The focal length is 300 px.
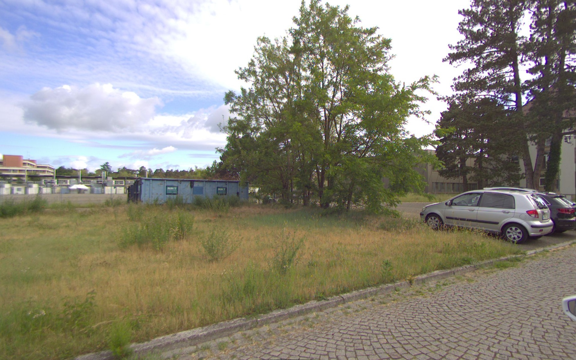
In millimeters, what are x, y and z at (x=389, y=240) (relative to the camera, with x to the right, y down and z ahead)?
(2791, 1560, 8270)

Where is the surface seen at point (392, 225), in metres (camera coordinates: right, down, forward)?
(3.54, 1.43, 10.24)

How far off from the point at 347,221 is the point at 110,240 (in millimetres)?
7609

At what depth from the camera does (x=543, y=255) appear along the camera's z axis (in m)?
7.03

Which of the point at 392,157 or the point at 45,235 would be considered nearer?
the point at 45,235

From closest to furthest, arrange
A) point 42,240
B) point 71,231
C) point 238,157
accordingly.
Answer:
point 42,240
point 71,231
point 238,157

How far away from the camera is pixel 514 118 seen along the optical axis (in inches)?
844

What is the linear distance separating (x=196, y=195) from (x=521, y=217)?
14175 millimetres

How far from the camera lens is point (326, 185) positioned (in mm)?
14190

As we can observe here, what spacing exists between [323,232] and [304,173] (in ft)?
16.5

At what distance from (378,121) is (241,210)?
7.59 m

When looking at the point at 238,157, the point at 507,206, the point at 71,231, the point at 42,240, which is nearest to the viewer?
the point at 42,240

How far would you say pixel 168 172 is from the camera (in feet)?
60.9

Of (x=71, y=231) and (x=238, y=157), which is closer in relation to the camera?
(x=71, y=231)

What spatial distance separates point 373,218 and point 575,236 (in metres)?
6.49

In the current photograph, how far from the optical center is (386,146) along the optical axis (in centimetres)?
1050

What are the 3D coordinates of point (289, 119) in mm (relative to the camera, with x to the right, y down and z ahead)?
(-8, -2603, 12820)

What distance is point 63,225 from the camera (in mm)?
10798

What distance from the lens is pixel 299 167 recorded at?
1387 cm

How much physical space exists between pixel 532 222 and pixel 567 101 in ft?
60.8

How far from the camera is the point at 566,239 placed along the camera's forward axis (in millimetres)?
9401

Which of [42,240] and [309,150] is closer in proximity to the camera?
[42,240]

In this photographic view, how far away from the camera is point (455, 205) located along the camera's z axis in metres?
10.1
